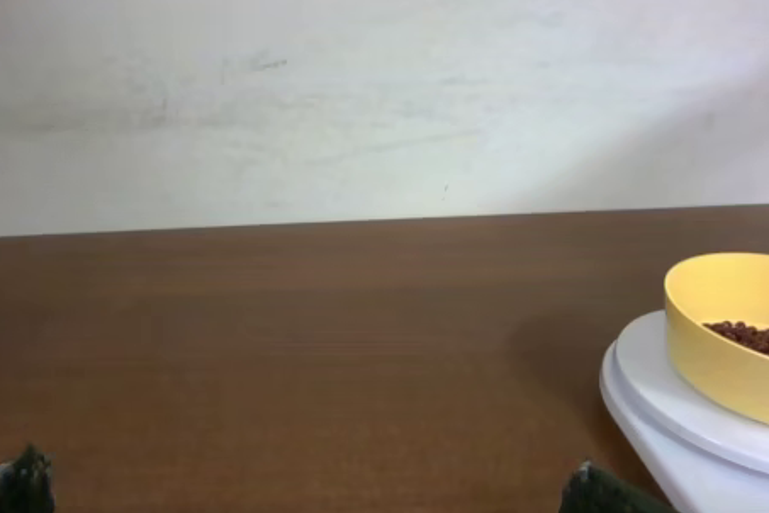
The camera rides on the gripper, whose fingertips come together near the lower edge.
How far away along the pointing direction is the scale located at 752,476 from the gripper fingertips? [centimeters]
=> Something like 13.0 centimeters.
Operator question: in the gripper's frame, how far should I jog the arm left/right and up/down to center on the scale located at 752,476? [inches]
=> Go 8.4 inches to the right and 4.8 inches down.
